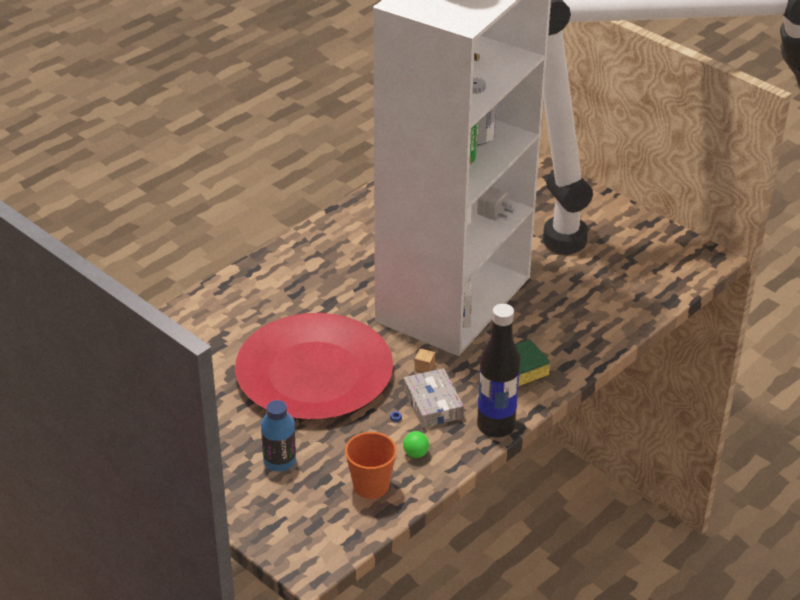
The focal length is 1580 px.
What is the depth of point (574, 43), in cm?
283.3
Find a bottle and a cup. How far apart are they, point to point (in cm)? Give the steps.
Bottle: pixel (499, 377), depth ≈ 235.7 cm
Cup: pixel (371, 463), depth ≈ 236.3 cm
Offset in the image plane ≈ 23.0 cm
Depth offset = 236.3 − 235.7 = 0.6 cm
Distance = √(offset in the image plane² + depth offset²) = √(23.0² + 0.6²) = 23.0 cm
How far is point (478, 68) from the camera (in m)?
2.419
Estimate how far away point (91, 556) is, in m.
2.243
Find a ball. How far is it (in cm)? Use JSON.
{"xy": [416, 444], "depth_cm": 237.6}
